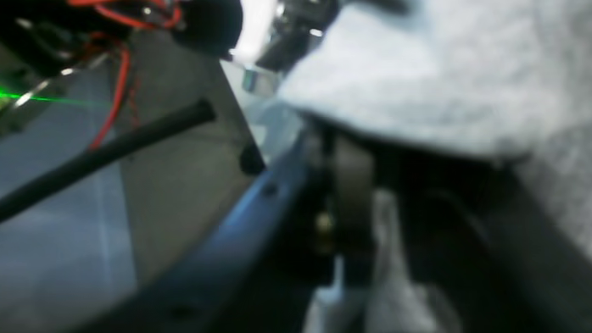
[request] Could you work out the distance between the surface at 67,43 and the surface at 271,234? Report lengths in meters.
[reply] About 0.218 meters.
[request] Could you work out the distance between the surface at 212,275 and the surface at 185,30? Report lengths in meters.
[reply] About 0.188 meters.
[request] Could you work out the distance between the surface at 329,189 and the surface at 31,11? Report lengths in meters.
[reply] About 0.212 meters.
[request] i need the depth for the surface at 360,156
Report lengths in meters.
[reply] About 0.087 meters.
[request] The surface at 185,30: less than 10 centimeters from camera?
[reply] No.
